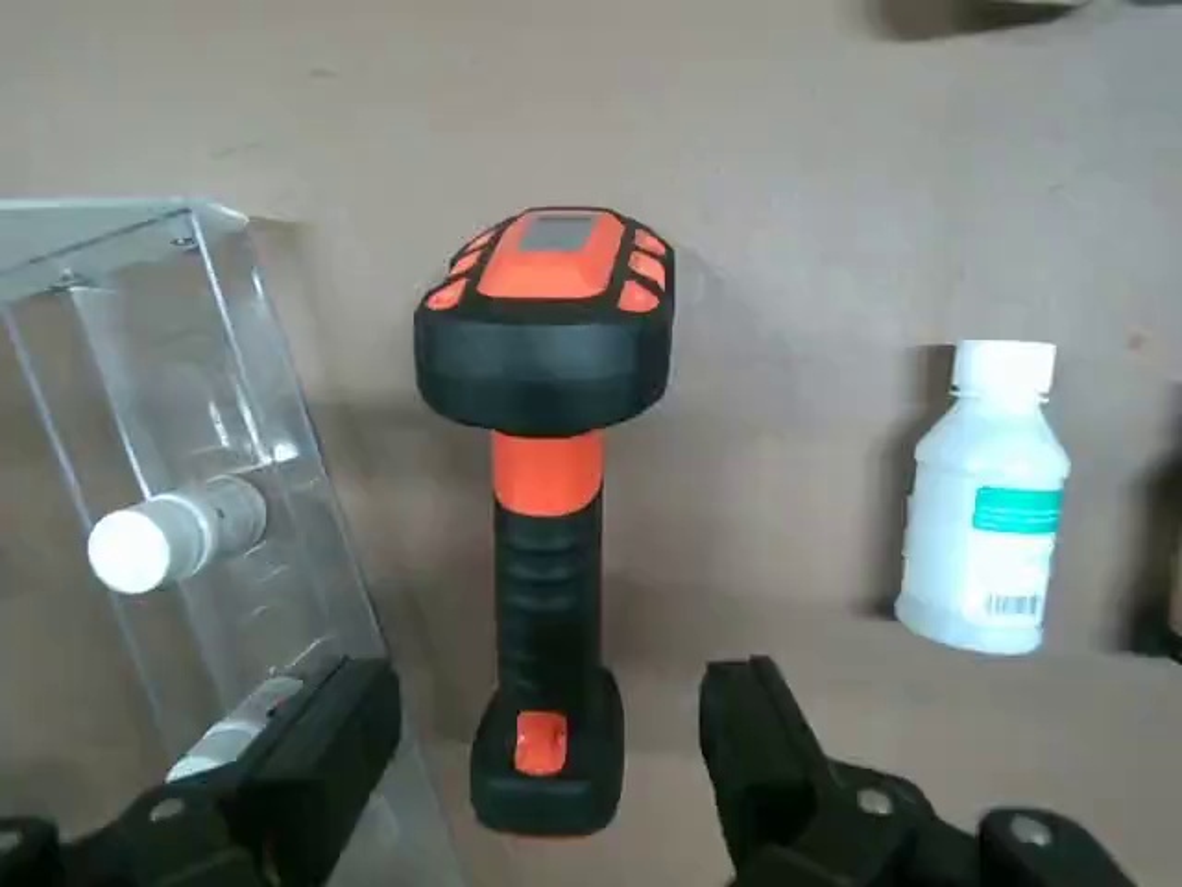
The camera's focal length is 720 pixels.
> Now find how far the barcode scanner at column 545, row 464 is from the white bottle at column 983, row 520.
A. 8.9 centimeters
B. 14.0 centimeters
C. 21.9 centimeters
B.
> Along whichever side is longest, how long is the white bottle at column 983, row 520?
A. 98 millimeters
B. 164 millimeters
A.
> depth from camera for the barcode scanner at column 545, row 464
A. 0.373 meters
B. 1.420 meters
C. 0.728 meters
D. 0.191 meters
D.
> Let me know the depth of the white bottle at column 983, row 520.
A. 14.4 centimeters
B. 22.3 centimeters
B.
